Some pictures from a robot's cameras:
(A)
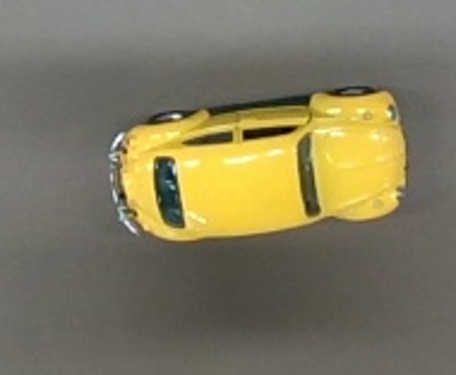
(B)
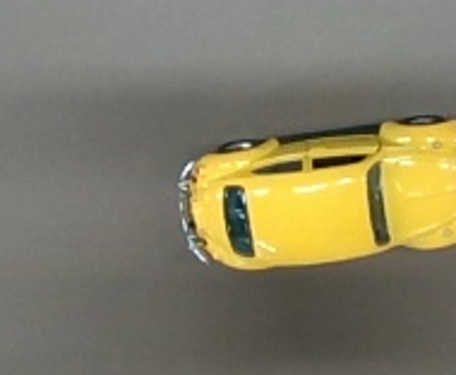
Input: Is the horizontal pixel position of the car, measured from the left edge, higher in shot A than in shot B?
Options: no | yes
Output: no
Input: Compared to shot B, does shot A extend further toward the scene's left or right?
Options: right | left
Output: right
